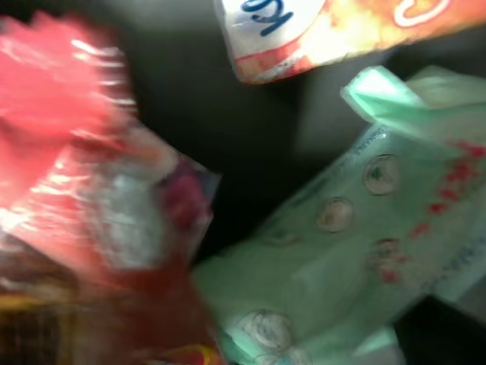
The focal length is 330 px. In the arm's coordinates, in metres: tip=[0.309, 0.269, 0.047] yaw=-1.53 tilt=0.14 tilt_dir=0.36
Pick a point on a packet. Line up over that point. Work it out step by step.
Packet: at (289, 35)
Going straight down, the gripper lands at: (230, 299)
Error right in the picture ≈ 0.013 m
Error up in the picture ≈ 0.071 m
Picture right, in the arm's axes = (cos(yaw), sin(yaw)) = (cos(-1.53), sin(-1.53)) = (0.041, -0.999)
Picture up, in the arm's axes = (-sin(yaw), cos(yaw)) = (0.999, 0.041)
Move = error right × picture right + error up × picture up = 0.013 × (0.041, -0.999) + 0.071 × (0.999, 0.041) = (0.071, -0.010) m
Target = tip + move = (0.309, 0.269) + (0.071, -0.010) = (0.380, 0.259) m
Distance to move = √(0.071² + (-0.010)²) = 0.072 m
Lined up already (within 0.02 m)? 0.072 ≥ 0.02, so no
